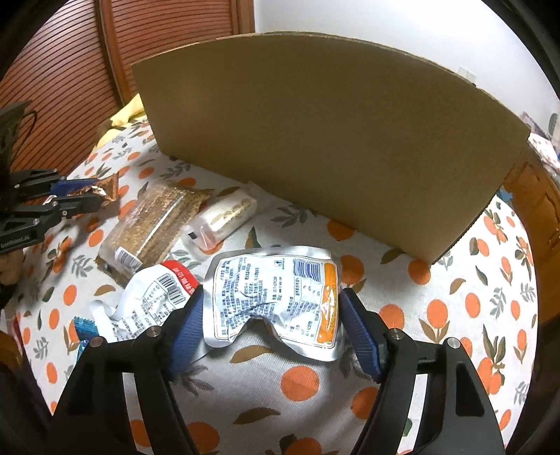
How much distance separates the camera from the spot at (x=228, y=164) (cm)? Answer in a sentence.
In camera coordinates, the spot at (x=228, y=164) has a depth of 17.3cm.
Okay, how far behind the spot at (x=427, y=128) does the spot at (x=402, y=293) sit (cm)? Answer in a sentence.
Depth-wise, the spot at (x=402, y=293) exceeds the spot at (x=427, y=128) by 4.9cm.
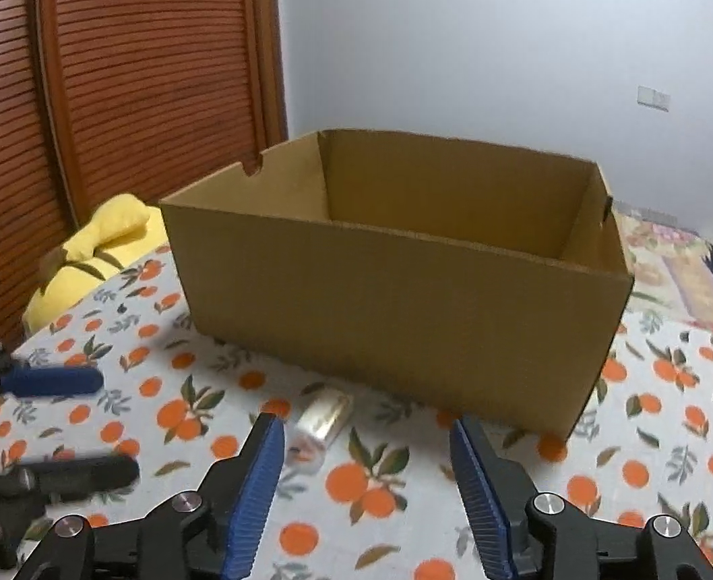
How much distance separates the camera from the spot at (x=184, y=549) (cm)? Answer in a sentence.
In camera coordinates, the spot at (x=184, y=549) has a depth of 6.1cm.
Okay, how far behind the spot at (x=178, y=432) does the spot at (x=161, y=384) sit (cm)? Answer in a sentence.
Depth-wise, the spot at (x=161, y=384) exceeds the spot at (x=178, y=432) by 3.8cm.
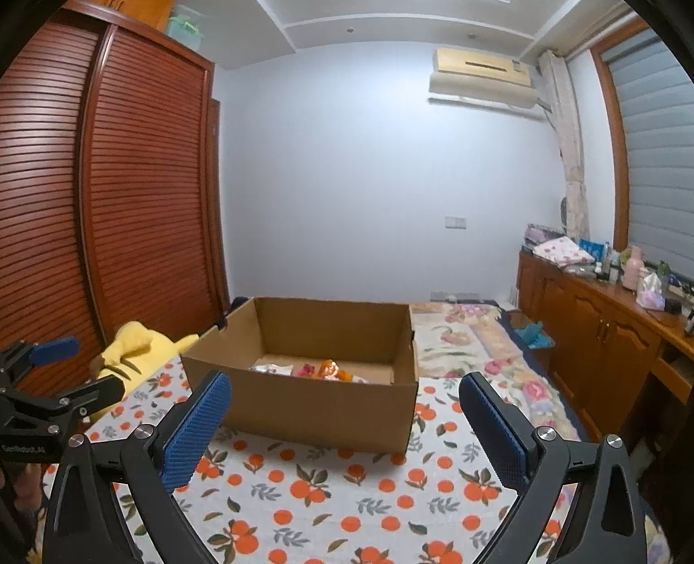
How much distance separates the camera from the spot at (x=137, y=280) (cm)? Answer in a sentence.
In camera coordinates, the spot at (x=137, y=280) has a depth of 81.3cm.
Okay, how far behind the spot at (x=167, y=184) does the spot at (x=543, y=109) sit (cm)? Answer in a sentence.
Depth-wise, the spot at (x=543, y=109) exceeds the spot at (x=167, y=184) by 64.5cm.
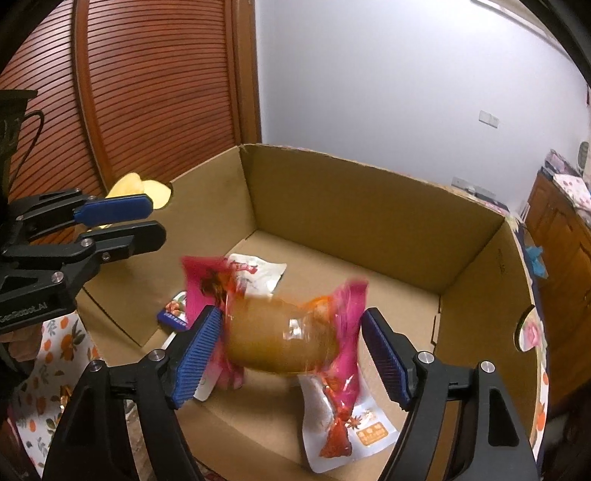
How much distance separates the camera from the spot at (x=414, y=96) (cm)? Answer in a sentence.
In camera coordinates, the spot at (x=414, y=96) has a depth of 130.3cm.
Okay, how far behind the spot at (x=90, y=264) does the spot at (x=162, y=89) sit (cm)? Answer in a sentence.
Depth-wise, the spot at (x=162, y=89) exceeds the spot at (x=90, y=264) by 52.8cm.
